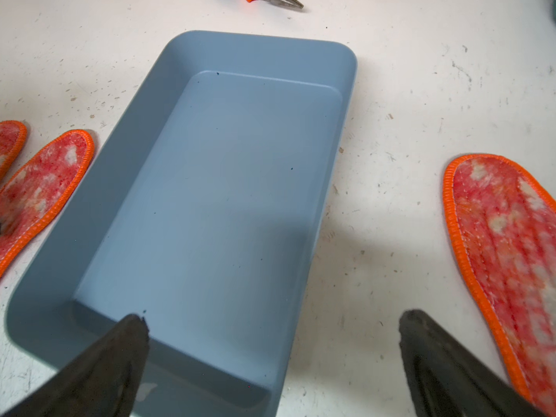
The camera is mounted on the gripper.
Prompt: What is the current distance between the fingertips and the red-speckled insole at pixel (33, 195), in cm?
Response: 27.8

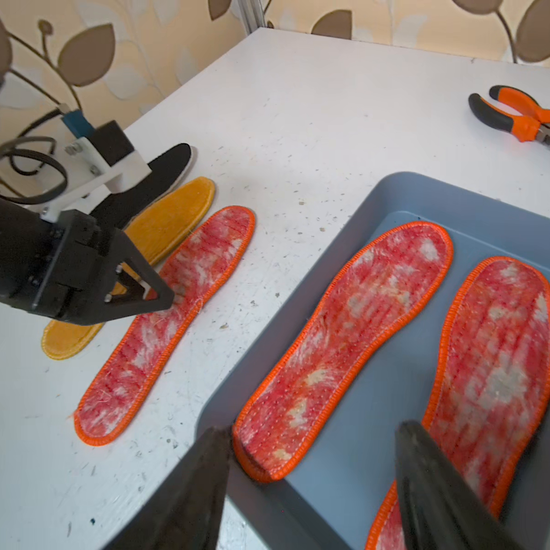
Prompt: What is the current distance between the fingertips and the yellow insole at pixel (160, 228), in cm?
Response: 32.9

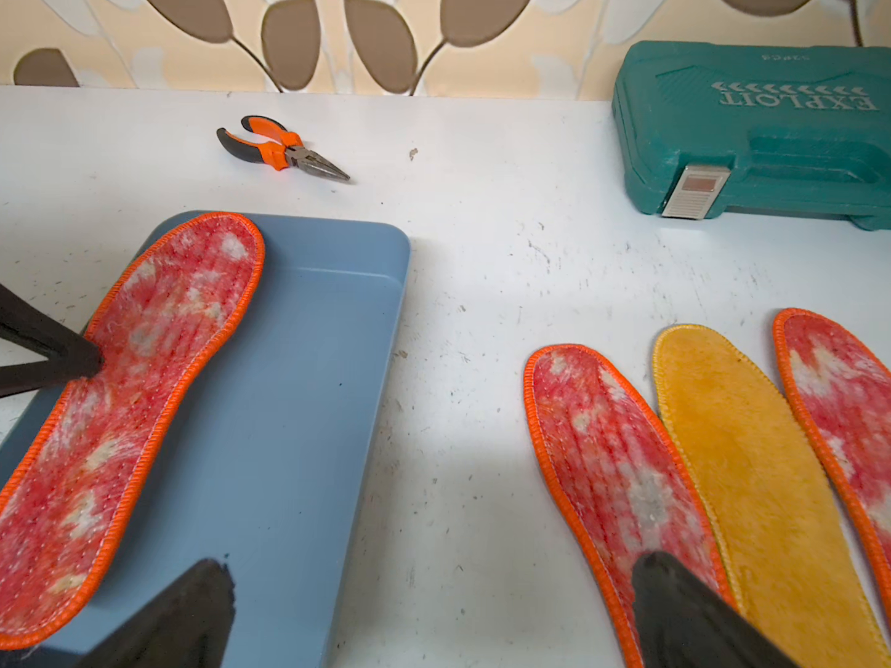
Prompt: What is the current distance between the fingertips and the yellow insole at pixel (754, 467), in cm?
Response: 22.2

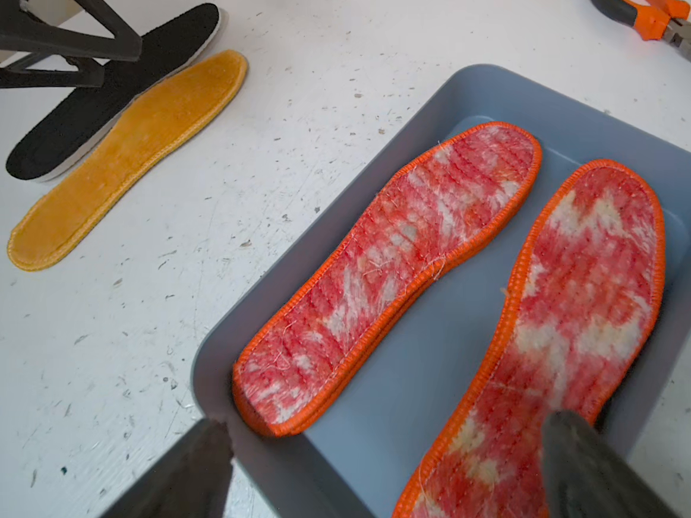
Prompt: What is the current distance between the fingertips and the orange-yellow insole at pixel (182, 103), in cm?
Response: 34.9

